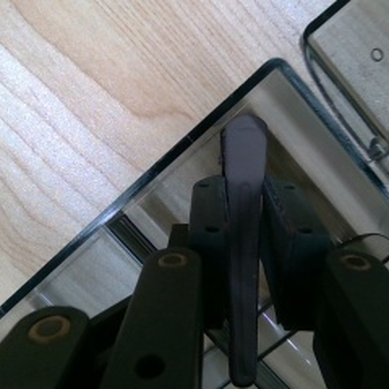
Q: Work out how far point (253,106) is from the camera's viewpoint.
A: That's 115 millimetres.
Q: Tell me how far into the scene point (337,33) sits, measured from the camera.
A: It's 110 millimetres away.
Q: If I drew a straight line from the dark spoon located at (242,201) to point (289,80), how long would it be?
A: 47 millimetres or so.
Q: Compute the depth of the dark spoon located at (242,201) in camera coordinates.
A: Around 95 millimetres.
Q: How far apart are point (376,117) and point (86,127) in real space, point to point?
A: Straight line: 98 millimetres.
